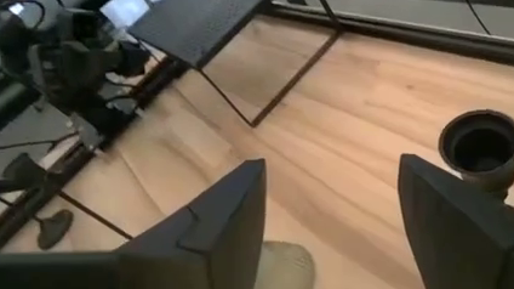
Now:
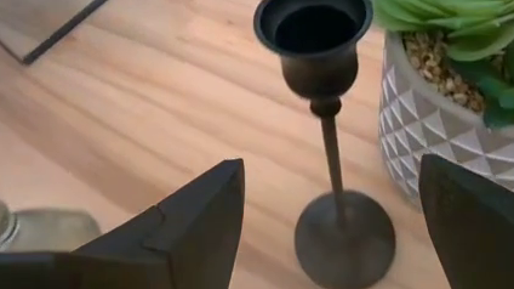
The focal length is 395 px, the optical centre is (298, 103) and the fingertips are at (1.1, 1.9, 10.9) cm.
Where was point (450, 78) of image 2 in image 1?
out of view
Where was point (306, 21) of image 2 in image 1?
[474, 139]
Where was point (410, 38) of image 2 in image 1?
out of view
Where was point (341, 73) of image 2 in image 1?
[505, 180]
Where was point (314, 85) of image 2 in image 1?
[485, 188]
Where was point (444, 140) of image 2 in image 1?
out of view
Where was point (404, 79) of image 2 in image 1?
out of view
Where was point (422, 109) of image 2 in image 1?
out of view
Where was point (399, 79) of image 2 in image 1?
out of view
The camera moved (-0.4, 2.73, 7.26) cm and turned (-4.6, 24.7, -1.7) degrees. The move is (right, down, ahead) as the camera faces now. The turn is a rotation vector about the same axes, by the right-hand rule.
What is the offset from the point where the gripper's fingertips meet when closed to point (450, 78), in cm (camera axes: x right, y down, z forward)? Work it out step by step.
Match in image 1: out of view, so can't triangulate
Depth ≈ 19.6 cm
Right of the camera = (x - centre x) · depth / focal length = (450 - 298) · 19.6 / 395 = 7.5 cm
Down from the camera = (y - centre y) · depth / focal length = (78 - 103) · 19.6 / 395 = -1.2 cm
From the fingertips = (right, down, depth) - fingertips = (7.5, -1.2, 19.6) - (1.1, 1.9, 10.9) = (6.4, -3.1, 8.7) cm
Between the fingers? no
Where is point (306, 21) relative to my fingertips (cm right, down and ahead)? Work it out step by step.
Match in image 1: (474, 139)
Lens distortion: small
With the camera's turn undone = (474, 139) rotated by (4.6, -24.7, 1.7) degrees = (292, 107)
Shift in y = 107 - 21 = 86 px
Pixels from centre = 107 - 103 = 4 px
Depth = (focal length · move down - pixels from centre · move ahead) / shift = (395 · 2.73 - 4 · 7.26) / 86 = (1078.35 - 29.04) / 86 = 1049.31 / 86 = 12.2 cm
Right of the camera = (x - centre x) · depth / focal length = (306 - 298) · 12.2 / 395 = 0.2 cm
Down from the camera = (y - centre y) · depth / focal length = (21 - 103) · 12.2 / 395 = -2.5 cm
From the fingertips = (right, down, depth) - fingertips = (0.2, -2.5, 12.2) - (1.1, 1.9, 10.9) = (-0.9, -4.4, 1.3) cm
Between the fingers? no
